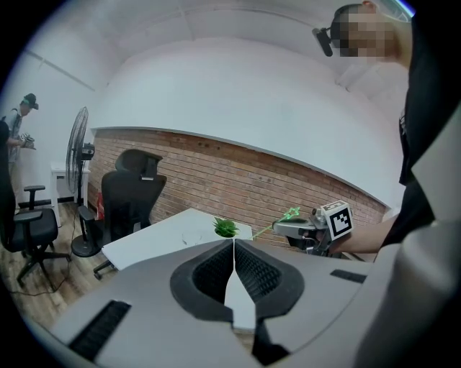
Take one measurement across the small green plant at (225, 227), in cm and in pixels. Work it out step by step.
Actual size ~ 12.2 cm
Endpoints: (214, 225), (237, 231)
Size in pixels = sqrt((237 - 214)**2 + (231 - 225)**2) = 24 px
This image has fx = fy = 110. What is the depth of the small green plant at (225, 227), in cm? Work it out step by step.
Distance from the camera = focal length * actual size / size in pixels = 110 * 12.2 / 24 = 55.9 cm
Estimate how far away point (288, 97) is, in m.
0.813
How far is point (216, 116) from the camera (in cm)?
85.9
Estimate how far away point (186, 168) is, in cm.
101.9
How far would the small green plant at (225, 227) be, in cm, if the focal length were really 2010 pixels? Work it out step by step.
Distance from the camera = focal length * actual size / size in pixels = 2010 * 12.2 / 24 = 1021.8 cm
